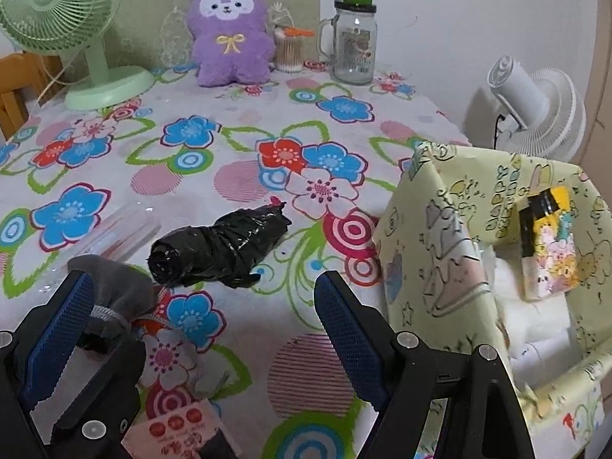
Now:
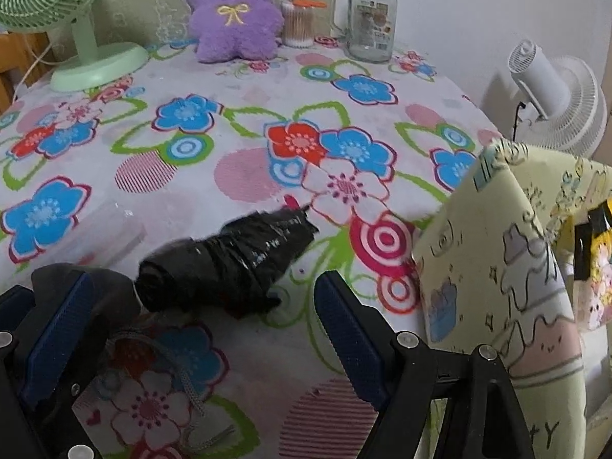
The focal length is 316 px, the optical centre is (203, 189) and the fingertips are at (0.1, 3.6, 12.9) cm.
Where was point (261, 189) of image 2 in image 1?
[252, 192]
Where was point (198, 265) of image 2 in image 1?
[195, 243]
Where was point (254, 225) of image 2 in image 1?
[239, 218]
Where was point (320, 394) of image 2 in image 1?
[298, 344]
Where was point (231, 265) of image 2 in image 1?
[221, 247]
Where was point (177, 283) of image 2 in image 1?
[180, 258]
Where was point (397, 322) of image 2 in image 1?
[363, 293]
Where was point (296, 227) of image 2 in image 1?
[271, 219]
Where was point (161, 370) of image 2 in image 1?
[173, 327]
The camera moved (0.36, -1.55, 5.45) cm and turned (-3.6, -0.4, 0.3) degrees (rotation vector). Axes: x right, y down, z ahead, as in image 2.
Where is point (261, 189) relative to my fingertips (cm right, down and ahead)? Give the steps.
Match in image 1: (252, 192)
Lens distortion: small
Corrected for the turn = (252, 192) rotated by (3.6, 0.4, -0.3) degrees = (254, 172)
Parallax in y = 172 − 189 = -17 px
Pixels from centre = 172 − 189 = -17 px
Depth = (focal length × move down − pixels from centre × move ahead) ÷ parallax = (316 × (-1.55) − (-17) × 5.45) ÷ (-17) = (-489.8 − (-92.65)) ÷ (-17) = -397.15 ÷ (-17) = 23.4 cm
Right of the camera = (x − centre x) × depth ÷ focal length = (261 − 203) × 23.4 ÷ 316 = 4.3 cm
Down from the camera = (y − centre y) × depth ÷ focal length = (189 − 189) × 23.4 ÷ 316 = 0.0 cm
From the fingertips = (right, down, depth) − fingertips = (4.3, 0.0, 23.4) − (0.1, 3.6, 12.9) = (4.2, -3.6, 10.5) cm
Is that point where the fingertips would close? no
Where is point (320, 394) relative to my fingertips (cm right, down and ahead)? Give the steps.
Match in image 1: (298, 344)
Lens distortion: too large to triangulate
Depth ≈ 12.1 cm
Right of the camera ≈ 5.6 cm
Down from the camera ≈ 9.9 cm
From the fingertips = (right, down, depth) − fingertips = (5.6, 9.9, 12.1) − (0.1, 3.6, 12.9) = (5.5, 6.3, -0.8) cm
Is that point where the fingertips would close? no
